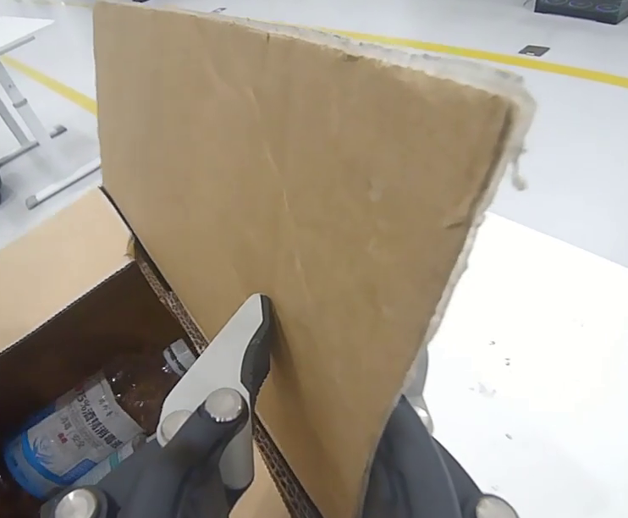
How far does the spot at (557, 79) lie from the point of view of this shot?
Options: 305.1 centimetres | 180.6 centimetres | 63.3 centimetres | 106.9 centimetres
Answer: 180.6 centimetres
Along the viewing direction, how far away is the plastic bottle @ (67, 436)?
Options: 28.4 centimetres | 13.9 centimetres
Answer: 28.4 centimetres
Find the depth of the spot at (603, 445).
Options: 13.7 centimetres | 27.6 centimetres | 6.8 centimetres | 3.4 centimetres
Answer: 27.6 centimetres
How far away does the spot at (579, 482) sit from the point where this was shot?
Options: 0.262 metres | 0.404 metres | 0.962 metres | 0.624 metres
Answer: 0.262 metres
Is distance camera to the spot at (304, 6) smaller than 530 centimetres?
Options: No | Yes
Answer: Yes
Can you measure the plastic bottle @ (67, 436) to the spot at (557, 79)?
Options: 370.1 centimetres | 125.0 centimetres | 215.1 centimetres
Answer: 215.1 centimetres
